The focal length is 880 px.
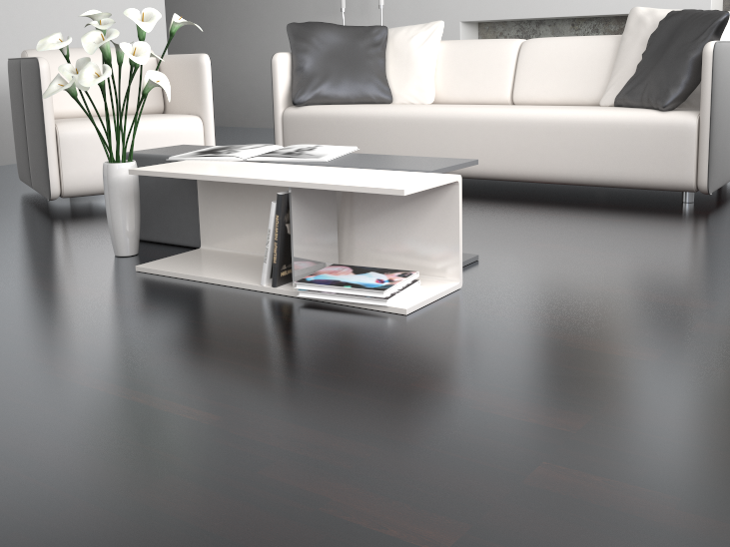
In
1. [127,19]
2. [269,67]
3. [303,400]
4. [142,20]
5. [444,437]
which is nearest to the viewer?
[444,437]

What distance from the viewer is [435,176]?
2.32m

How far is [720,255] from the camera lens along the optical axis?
8.89 ft

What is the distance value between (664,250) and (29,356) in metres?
1.91

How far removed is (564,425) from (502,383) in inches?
8.5

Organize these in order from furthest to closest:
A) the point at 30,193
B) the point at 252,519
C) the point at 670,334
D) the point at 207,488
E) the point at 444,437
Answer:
1. the point at 30,193
2. the point at 670,334
3. the point at 444,437
4. the point at 207,488
5. the point at 252,519

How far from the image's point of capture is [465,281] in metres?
2.48

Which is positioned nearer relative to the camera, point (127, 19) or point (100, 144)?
point (100, 144)

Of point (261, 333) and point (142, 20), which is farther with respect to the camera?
point (142, 20)

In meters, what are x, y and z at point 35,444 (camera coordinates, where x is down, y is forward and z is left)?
(0.29, 1.52, 0.56)

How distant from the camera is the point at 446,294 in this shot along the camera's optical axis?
2.35 meters

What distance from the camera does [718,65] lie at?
3404 millimetres

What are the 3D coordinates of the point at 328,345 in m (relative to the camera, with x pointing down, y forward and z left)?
(0.16, 1.98, 0.08)

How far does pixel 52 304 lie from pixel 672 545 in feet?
5.72

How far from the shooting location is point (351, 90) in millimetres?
4587

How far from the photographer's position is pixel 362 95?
15.1 feet

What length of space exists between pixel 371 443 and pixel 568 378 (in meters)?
0.47

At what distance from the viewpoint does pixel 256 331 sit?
2.09 m

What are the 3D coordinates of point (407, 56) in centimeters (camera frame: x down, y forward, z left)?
(-118, 469, -23)

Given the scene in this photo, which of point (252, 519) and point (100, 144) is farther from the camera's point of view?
point (100, 144)

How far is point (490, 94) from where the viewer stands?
4.50m

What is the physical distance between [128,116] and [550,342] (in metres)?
2.75

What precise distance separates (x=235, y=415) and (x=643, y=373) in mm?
802
